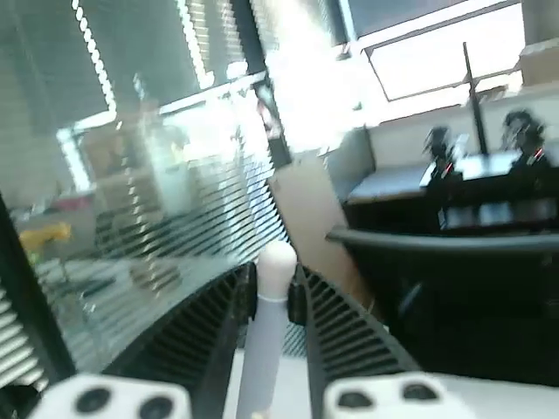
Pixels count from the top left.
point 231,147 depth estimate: 1133 mm
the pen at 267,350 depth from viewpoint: 140 mm
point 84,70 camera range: 789 mm
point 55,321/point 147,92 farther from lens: point 147,92
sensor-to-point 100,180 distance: 797 mm
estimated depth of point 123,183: 841 mm
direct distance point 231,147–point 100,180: 417 mm
